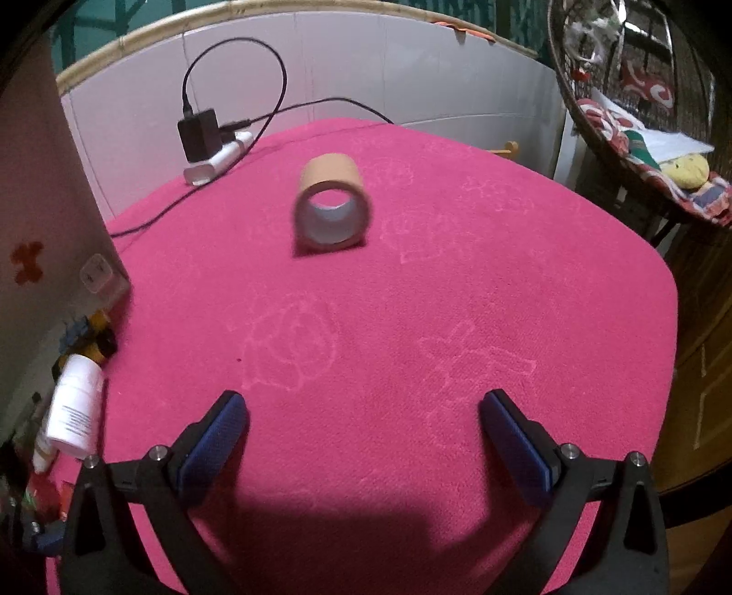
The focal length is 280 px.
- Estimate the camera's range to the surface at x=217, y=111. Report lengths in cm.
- 32.5 cm
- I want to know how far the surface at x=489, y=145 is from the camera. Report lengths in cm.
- 90.4 cm
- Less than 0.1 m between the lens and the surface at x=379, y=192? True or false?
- false
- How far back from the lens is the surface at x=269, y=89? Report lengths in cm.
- 35.5 cm
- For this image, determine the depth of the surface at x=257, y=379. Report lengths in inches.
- 5.0 in
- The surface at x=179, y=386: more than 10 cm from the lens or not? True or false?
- true
